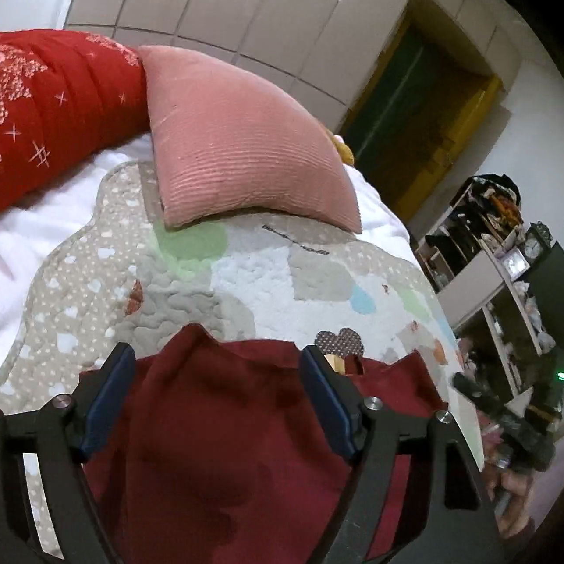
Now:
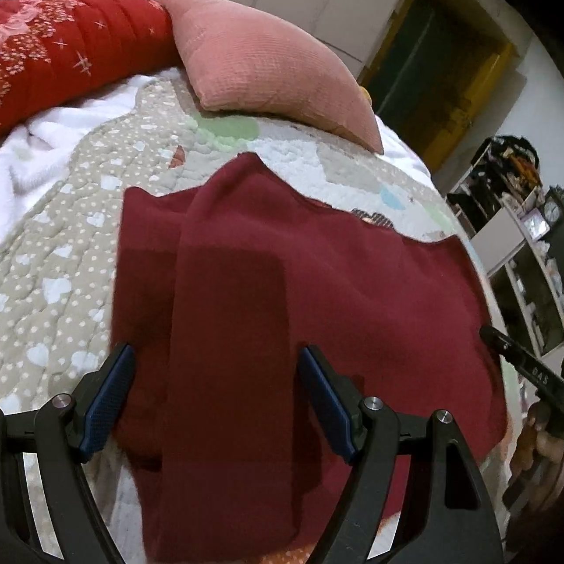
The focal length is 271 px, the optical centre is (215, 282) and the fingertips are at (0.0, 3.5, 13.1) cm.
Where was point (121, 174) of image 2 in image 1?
[77, 329]
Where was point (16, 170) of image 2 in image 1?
out of view
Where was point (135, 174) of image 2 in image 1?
[91, 329]
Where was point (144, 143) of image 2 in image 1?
[100, 281]
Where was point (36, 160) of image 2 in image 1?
out of view
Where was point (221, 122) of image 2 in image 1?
[185, 238]
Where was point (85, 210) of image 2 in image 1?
[46, 379]
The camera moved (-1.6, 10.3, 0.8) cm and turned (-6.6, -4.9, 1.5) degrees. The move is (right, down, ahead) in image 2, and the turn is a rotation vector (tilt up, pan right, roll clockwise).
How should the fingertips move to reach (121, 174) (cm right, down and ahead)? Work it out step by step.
Same point in image 1: (77, 329)
Lens distortion: too large to triangulate
Depth ≈ 19.5 cm
Right of the camera ≈ -7.5 cm
Down from the camera ≈ -8.6 cm
Offset = (right, down, depth) - fingertips = (-7.5, -8.6, 19.5) - (0.0, 3.5, 13.1) = (-7.5, -12.1, 6.4) cm
Is that point where the fingertips would close? no
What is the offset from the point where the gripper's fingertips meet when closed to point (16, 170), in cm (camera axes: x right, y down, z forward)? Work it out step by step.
Same point in image 1: out of view, so can't triangulate
Depth ≈ 16.1 cm
Right of the camera ≈ -16.1 cm
Down from the camera ≈ -9.0 cm
Offset = (right, down, depth) - fingertips = (-16.1, -9.0, 16.1) - (0.0, 3.5, 13.1) = (-16.1, -12.5, 3.0) cm
Is that point where the fingertips would close? no
